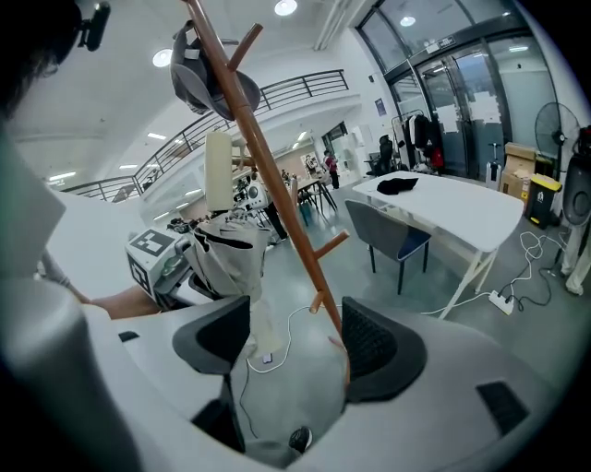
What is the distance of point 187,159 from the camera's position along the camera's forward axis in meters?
2.901

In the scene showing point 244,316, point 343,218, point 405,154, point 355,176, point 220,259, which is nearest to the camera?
point 244,316

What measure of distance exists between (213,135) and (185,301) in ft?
0.658

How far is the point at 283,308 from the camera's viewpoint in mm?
1220

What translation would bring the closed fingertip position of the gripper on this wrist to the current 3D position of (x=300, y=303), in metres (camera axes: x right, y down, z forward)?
(0.029, 0.638, 1.091)

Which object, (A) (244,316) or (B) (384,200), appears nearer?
(A) (244,316)

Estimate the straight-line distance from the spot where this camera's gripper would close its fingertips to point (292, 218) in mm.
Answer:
151

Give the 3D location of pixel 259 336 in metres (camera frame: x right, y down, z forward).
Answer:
(-0.055, 0.149, 0.162)

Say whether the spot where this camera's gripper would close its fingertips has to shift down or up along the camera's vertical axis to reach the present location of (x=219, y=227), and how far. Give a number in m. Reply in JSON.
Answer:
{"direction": "up", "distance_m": 0.055}

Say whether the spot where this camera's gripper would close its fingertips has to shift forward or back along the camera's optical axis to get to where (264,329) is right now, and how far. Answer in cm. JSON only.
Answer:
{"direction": "forward", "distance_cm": 6.3}

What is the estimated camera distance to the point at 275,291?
145.8 cm

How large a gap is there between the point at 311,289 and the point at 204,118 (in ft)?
15.427

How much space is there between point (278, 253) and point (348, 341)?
7.043ft

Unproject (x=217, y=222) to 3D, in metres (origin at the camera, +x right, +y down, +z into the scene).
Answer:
(-0.087, -0.007, 0.138)

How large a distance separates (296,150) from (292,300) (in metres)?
4.344

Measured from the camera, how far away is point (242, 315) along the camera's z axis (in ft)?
0.240

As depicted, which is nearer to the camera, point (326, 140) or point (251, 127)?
point (251, 127)

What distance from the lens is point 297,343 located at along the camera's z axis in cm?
85.5

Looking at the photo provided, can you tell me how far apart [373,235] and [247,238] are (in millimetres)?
845

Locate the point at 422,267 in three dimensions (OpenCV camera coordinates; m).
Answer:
(1.074, 0.333, 0.941)

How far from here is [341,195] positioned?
11.433 ft

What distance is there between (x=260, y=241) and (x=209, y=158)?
0.372 feet

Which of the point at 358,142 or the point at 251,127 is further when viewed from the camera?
the point at 358,142

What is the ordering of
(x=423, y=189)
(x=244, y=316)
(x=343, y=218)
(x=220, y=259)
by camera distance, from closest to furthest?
(x=244, y=316)
(x=220, y=259)
(x=423, y=189)
(x=343, y=218)

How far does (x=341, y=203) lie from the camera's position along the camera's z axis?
3.015 metres

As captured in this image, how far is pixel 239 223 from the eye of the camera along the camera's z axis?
147 millimetres

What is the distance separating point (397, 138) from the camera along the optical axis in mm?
2714
